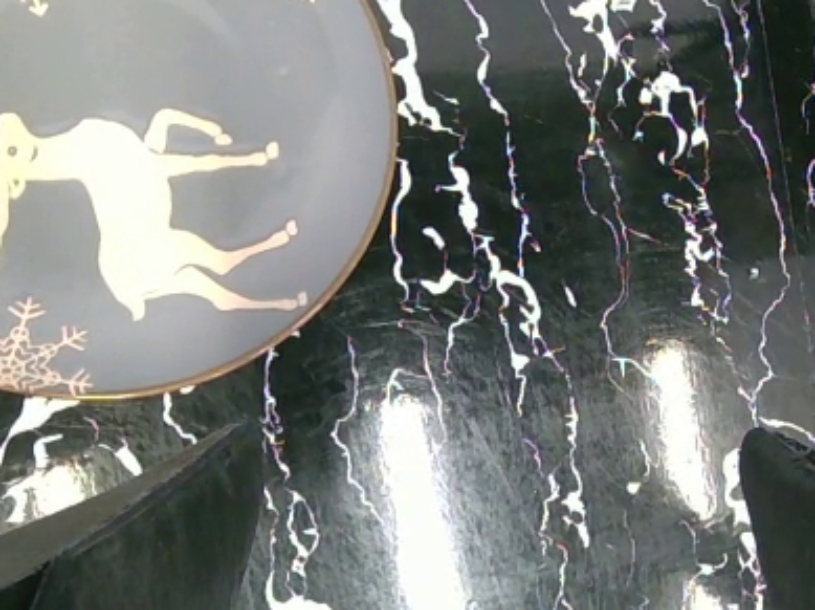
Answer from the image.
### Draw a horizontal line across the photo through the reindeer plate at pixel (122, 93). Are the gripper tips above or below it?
Below

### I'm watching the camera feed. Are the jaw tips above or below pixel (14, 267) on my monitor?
Below

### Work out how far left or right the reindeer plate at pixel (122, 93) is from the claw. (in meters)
0.149 meters to the left

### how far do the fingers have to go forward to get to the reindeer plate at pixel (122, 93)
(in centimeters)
Roughly 18.7 centimeters

